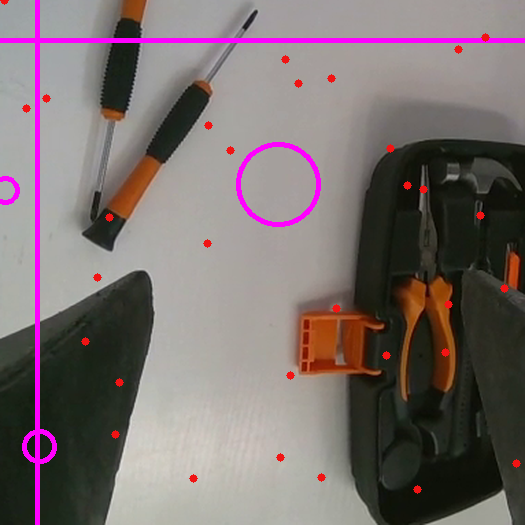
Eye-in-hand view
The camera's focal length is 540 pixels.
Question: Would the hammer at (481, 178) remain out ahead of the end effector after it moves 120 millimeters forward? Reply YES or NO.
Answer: YES

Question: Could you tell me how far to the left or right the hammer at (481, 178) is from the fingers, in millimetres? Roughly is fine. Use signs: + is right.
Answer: +115

